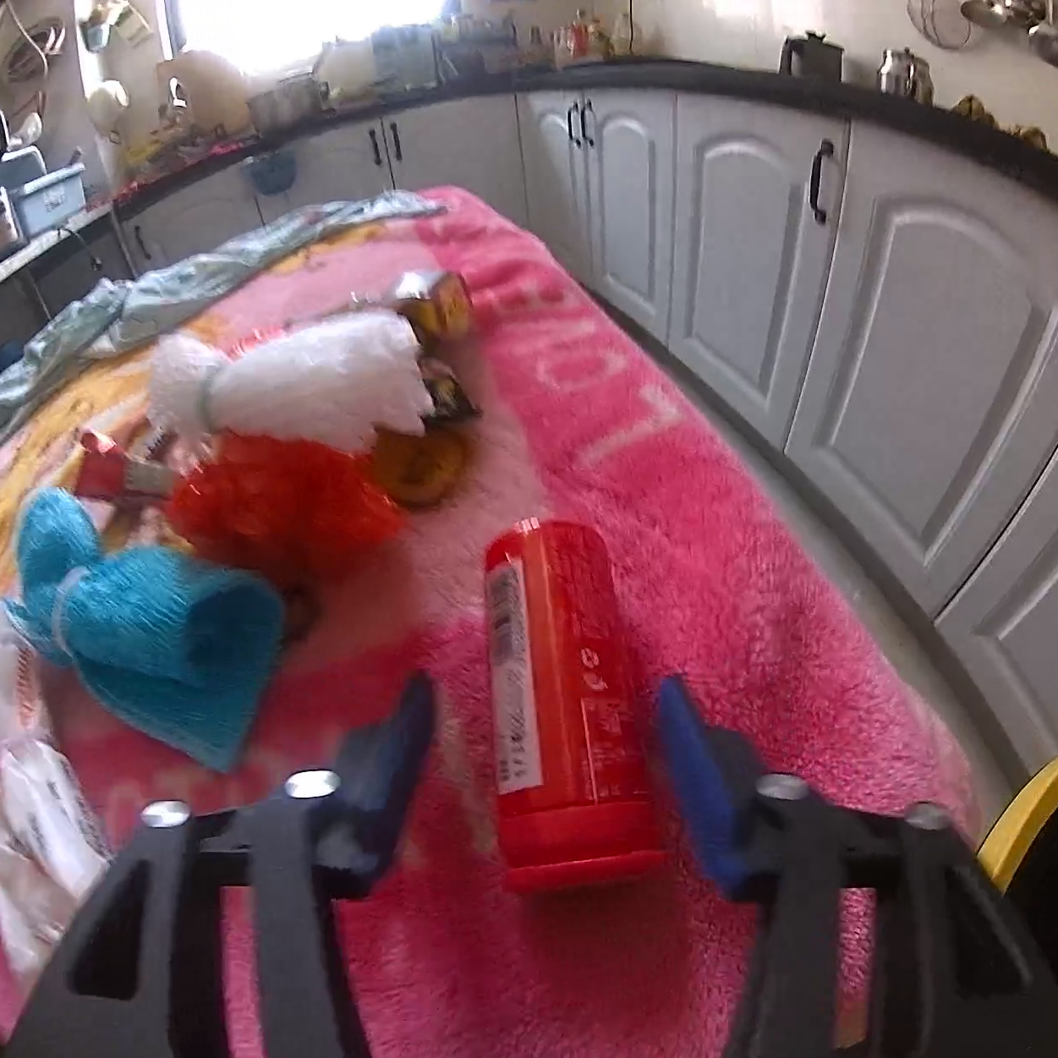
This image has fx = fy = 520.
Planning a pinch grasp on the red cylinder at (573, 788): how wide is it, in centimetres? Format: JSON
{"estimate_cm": 3.0}

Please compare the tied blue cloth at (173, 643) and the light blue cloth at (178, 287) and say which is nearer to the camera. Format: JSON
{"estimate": "tied blue cloth"}

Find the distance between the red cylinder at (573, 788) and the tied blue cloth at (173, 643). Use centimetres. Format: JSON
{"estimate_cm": 11.0}

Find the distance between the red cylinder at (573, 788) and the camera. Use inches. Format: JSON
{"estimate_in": 3.7}

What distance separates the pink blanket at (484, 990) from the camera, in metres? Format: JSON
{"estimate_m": 0.086}

